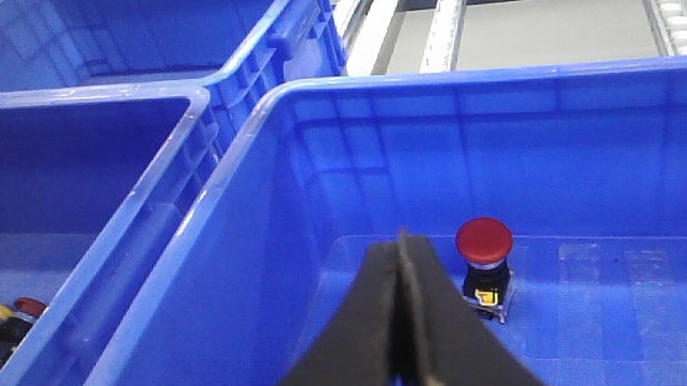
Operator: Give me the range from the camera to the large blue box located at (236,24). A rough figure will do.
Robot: Approximately 31in
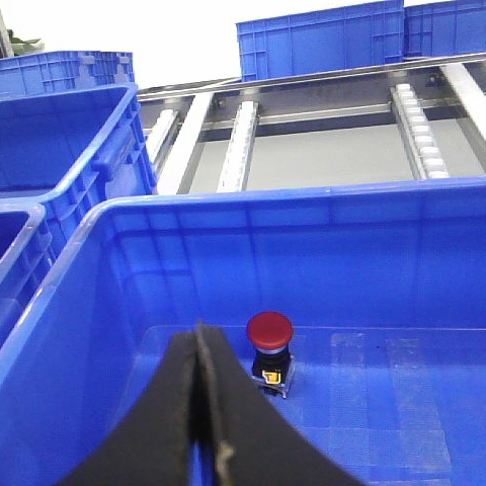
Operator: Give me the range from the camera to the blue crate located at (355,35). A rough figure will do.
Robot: Approximately 47in
